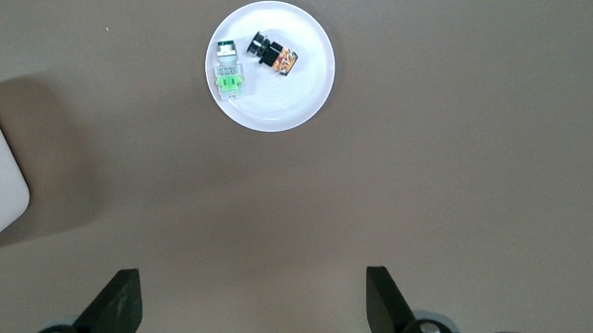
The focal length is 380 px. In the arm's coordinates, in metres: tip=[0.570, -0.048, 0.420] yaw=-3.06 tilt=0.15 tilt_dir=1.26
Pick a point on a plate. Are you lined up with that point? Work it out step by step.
Plate: at (277, 103)
Spot straight below the gripper: (284, 104)
Offset right in the image ≈ -0.009 m
Offset up in the image ≈ 0.002 m
Image right, in the arm's axes = (cos(yaw), sin(yaw)) = (cos(-3.06), sin(-3.06)) = (-0.997, -0.082)
Image up, in the arm's axes = (-sin(yaw), cos(yaw)) = (0.082, -0.997)
Move = offset right × image right + offset up × image up = -0.009 × (-0.997, -0.082) + 0.002 × (0.082, -0.997) = (0.009, -0.001) m
New position = tip + move = (0.570, -0.048) + (0.009, -0.001) = (0.579, -0.049) m
Distance to move = √(0.009² + (-0.001)²) = 0.009 m
Lined up (within 0.02 m)? 0.009 < 0.02, so yes
